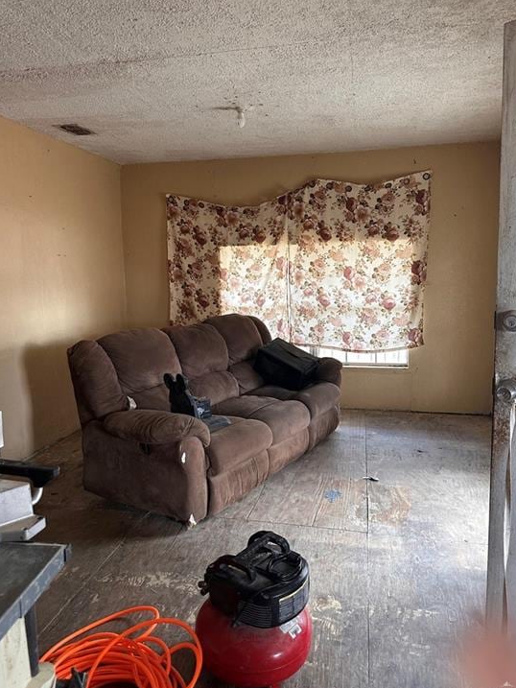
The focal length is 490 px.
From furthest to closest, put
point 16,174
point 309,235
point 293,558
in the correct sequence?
point 309,235
point 16,174
point 293,558

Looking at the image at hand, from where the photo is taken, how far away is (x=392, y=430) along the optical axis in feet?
13.0

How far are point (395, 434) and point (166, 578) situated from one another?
2332mm

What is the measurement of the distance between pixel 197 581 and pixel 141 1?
2.28 m

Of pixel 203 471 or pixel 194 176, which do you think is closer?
pixel 203 471

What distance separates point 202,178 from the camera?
4.61 m

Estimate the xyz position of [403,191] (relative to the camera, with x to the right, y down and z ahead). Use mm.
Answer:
(1247, -1309, 4165)

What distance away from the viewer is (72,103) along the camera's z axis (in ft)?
9.62

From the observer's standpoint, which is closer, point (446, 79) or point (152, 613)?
point (152, 613)

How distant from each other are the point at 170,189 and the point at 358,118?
204 cm

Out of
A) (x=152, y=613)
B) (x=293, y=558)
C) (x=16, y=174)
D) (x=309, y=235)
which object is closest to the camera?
(x=293, y=558)

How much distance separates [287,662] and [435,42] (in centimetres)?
253

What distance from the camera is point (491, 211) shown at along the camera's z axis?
4.06 meters

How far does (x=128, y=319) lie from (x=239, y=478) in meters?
2.68

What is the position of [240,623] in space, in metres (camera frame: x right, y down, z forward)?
(-0.05, 0.82, 1.46)

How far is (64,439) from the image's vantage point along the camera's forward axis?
3849mm

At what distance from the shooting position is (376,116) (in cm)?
331

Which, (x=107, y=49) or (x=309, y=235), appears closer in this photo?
(x=107, y=49)

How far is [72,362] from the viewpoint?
2.80 meters

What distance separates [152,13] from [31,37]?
1.93 feet

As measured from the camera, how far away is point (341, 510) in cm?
265

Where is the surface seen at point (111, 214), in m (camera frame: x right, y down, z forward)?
(-1.38, -1.23, 4.60)

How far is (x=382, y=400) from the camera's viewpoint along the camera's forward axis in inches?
177
